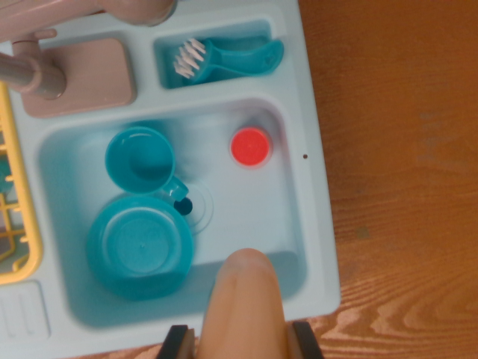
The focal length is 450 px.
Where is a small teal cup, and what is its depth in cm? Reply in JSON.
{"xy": [140, 161], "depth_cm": 42.3}
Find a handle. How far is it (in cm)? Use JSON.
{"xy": [175, 188], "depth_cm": 39.2}
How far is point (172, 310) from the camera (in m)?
0.396
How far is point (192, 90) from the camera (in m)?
0.358
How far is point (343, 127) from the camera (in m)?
0.456
